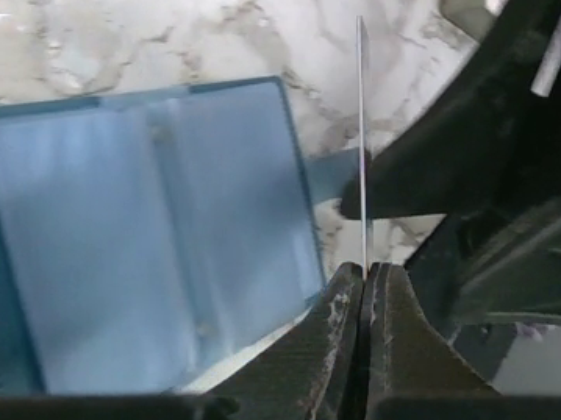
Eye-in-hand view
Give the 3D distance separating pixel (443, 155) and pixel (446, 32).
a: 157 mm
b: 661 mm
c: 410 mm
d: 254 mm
d
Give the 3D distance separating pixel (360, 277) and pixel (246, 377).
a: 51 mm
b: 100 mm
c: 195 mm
a
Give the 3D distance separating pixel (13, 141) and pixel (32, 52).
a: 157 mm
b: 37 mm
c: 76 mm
b
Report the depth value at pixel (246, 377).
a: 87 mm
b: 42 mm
a
